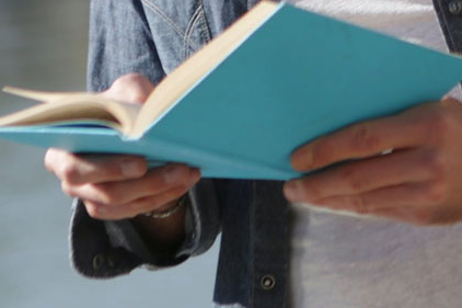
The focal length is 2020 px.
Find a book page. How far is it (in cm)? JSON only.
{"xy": [71, 110], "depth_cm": 118.0}
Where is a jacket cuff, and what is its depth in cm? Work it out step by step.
Location: (130, 247)
Edge pixels: (70, 254), (217, 219)
Apparent span = √((217 - 70)² + (254 - 219)²) = 151 px
True span ≈ 10.5 cm
Depth = focal length · true span / apparent span = 2020 · 10.5 / 151 = 140.5 cm
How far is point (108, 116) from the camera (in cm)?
118.8
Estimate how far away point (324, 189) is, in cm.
118.1
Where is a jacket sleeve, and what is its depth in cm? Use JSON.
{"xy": [110, 64], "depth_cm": 145.4}
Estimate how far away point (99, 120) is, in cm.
117.5
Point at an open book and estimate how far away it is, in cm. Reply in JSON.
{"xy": [249, 98], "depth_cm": 112.4}
